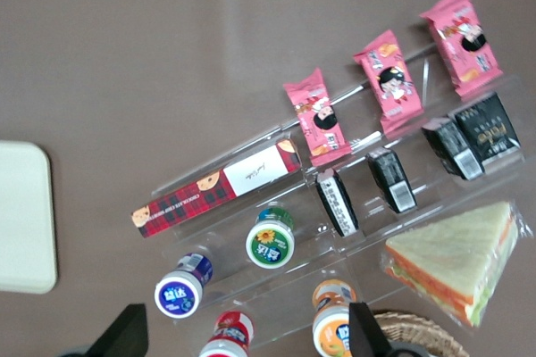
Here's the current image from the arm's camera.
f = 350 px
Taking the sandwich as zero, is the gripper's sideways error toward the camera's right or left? left
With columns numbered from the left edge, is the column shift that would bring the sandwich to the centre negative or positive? negative
